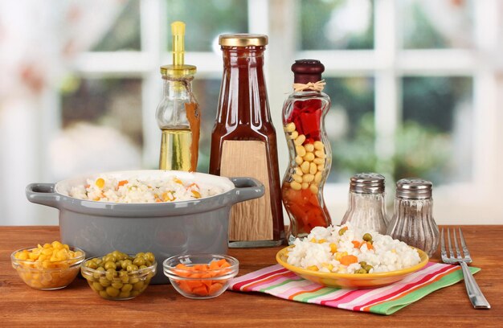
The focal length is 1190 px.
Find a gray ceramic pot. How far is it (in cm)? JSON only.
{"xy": [147, 217], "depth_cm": 126.6}
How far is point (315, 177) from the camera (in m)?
1.438
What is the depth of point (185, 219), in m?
1.279
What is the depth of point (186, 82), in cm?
144.0
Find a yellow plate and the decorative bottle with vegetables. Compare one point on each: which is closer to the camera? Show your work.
Yellow plate: pixel (351, 276), depth ~ 122.5 cm
Decorative bottle with vegetables: pixel (305, 149), depth ~ 143.2 cm
Comparison: 122.5 < 143.2
Closer to the camera: yellow plate
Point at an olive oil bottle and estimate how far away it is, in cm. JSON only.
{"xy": [178, 110], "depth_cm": 143.5}
